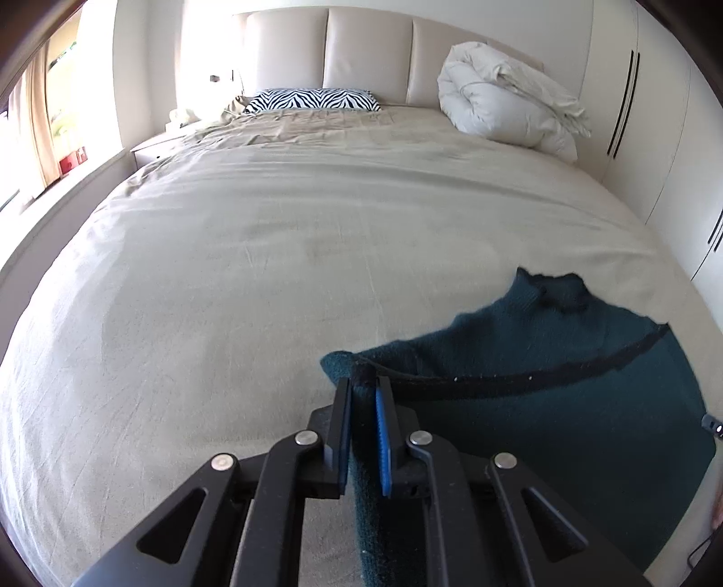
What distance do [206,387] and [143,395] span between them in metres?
0.056

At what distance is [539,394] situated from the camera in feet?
0.490

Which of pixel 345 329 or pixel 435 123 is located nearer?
pixel 345 329

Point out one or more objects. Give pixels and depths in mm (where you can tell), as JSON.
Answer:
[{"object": "rolled white duvet", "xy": [506, 97], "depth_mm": 782}, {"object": "beige bed cover", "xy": [235, 280], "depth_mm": 238}, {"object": "teal sweater", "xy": [565, 398], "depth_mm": 144}, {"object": "zebra-striped pillow", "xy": [312, 100], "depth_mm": 1048}, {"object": "headboard", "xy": [368, 50]}]

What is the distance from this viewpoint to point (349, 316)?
0.731 feet

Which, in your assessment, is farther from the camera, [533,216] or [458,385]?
[533,216]

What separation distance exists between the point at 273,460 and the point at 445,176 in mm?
555

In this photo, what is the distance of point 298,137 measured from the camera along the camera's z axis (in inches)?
24.76

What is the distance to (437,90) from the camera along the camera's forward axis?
48.67 inches

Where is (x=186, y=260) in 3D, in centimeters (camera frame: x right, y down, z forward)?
(-18.9, -5.5, 25.1)

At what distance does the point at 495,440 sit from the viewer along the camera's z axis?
0.132 meters

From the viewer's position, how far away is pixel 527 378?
0.525 ft

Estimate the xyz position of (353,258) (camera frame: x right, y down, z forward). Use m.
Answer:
(-0.008, -0.053, 0.274)

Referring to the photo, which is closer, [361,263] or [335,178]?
[361,263]

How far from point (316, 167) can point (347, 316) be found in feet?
1.163

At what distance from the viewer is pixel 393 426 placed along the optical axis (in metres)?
0.077

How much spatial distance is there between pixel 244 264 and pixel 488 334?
230 mm

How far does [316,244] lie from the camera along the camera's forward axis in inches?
11.23
